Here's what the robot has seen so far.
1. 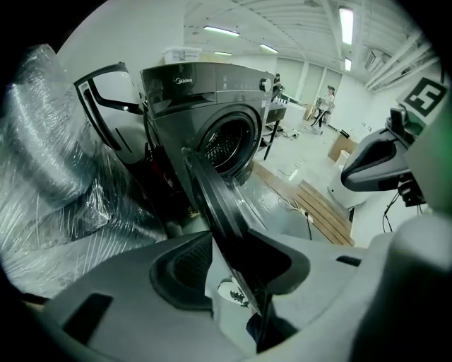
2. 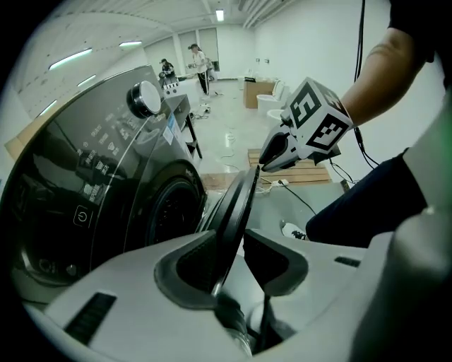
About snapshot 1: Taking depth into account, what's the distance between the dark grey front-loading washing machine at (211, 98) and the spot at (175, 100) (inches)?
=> 4.6
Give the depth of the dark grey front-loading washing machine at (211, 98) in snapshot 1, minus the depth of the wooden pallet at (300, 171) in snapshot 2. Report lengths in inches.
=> -31.3
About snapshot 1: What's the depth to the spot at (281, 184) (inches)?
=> 40.2
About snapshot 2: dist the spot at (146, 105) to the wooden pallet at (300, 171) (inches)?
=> 54.0
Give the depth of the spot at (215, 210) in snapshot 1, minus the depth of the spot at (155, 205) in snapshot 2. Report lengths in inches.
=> -3.0
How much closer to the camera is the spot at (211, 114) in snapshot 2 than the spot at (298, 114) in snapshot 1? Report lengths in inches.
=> 13.8
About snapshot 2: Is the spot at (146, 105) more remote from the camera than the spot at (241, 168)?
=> No.
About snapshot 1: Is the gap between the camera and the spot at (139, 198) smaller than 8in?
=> No.
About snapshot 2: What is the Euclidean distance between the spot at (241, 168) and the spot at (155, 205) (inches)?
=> 48.5
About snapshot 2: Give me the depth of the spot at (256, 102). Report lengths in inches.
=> 83.1
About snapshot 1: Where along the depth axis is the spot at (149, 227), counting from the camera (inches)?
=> 14.6
